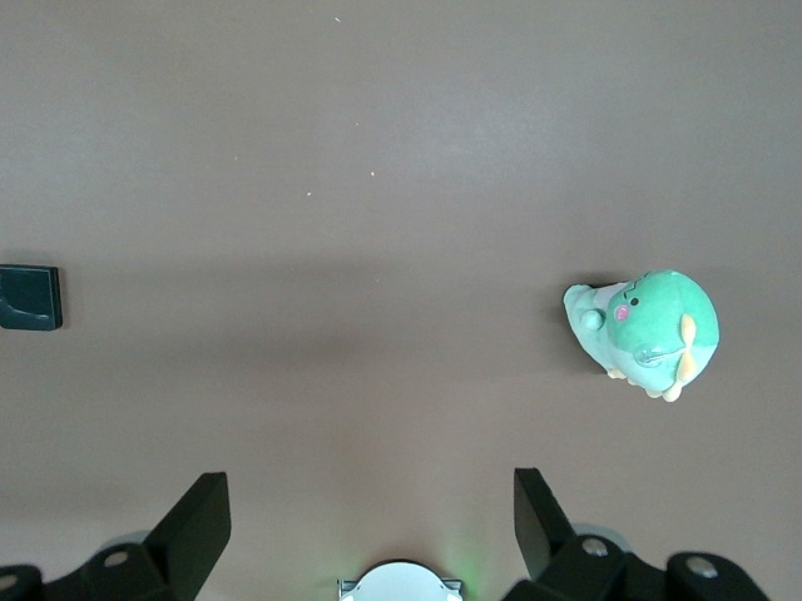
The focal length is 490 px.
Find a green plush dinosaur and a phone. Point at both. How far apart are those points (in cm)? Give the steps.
Green plush dinosaur: at (645, 328), depth ≈ 47.2 cm
Phone: at (29, 297), depth ≈ 61.9 cm
Offset in the image plane ≈ 72.1 cm
Depth offset = 61.9 - 47.2 = 14.7 cm
Distance = √(offset in the image plane² + depth offset²) = √(72.1² + 14.7²) = 73.6 cm
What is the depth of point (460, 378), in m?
0.66
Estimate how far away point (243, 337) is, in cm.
65.0
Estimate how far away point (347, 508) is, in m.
0.71
